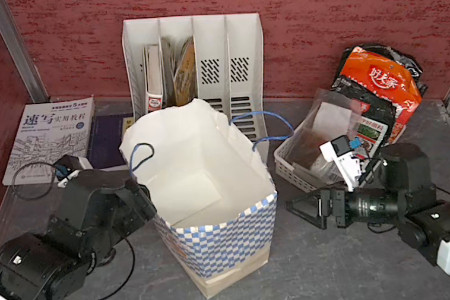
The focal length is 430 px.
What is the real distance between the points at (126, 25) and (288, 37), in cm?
40.4
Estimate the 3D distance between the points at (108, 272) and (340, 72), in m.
0.710
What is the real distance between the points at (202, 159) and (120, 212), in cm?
40.7
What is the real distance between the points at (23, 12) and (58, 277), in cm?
82.1
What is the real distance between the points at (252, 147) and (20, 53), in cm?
71.8
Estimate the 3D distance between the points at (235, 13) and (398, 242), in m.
0.654
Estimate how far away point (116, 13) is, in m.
1.053
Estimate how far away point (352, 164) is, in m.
0.713
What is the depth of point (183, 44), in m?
1.028
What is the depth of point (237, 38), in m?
1.083
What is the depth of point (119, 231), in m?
0.594
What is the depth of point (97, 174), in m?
0.533
